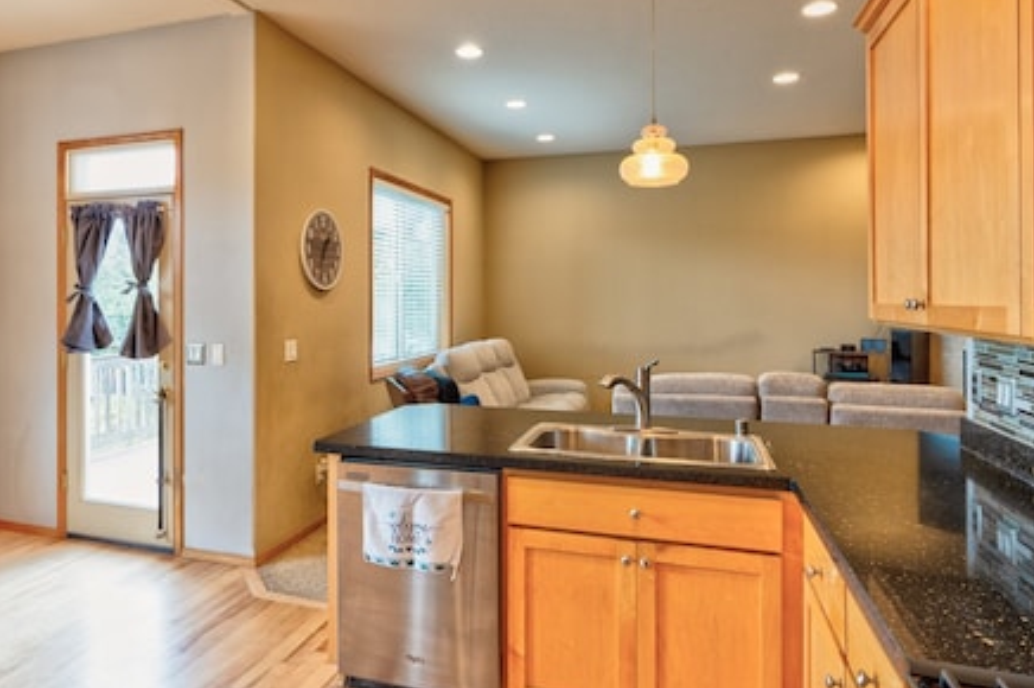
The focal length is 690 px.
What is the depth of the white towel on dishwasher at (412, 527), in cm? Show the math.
Edge pixels: (362, 527), (463, 527)
Physical span ≈ 32.6 cm
Span in the image = 463 − 362 = 101 px
Depth = focal length × physical span ÷ span in the image = 690 × 32.6 ÷ 101 = 222.7 cm
